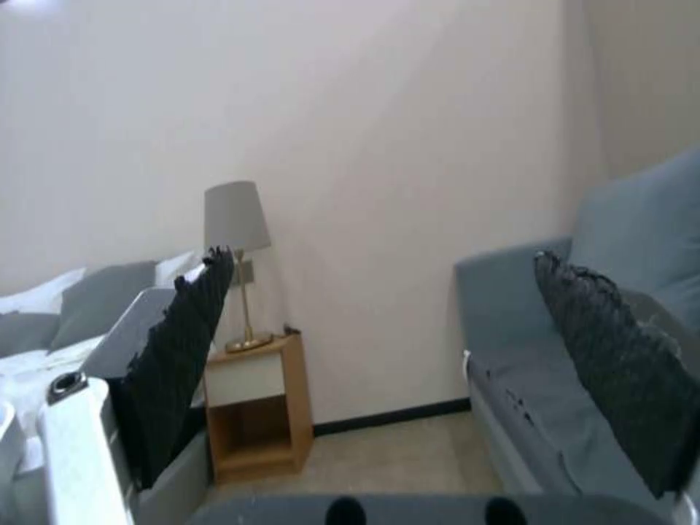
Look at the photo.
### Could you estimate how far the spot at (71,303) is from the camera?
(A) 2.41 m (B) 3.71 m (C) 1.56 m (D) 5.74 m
C

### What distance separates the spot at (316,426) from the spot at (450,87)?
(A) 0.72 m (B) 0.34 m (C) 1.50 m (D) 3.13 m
C

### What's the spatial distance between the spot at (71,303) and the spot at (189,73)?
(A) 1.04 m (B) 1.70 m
A

